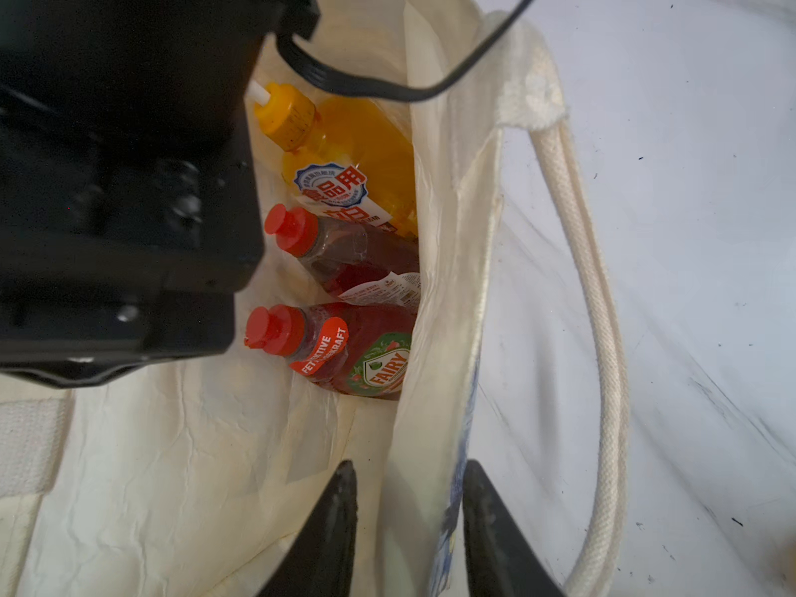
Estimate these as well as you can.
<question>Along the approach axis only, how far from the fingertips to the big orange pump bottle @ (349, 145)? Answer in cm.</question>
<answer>17.8 cm or so.</answer>
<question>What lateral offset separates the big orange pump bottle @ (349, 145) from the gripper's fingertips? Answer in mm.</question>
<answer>Roughly 40 mm left.</answer>
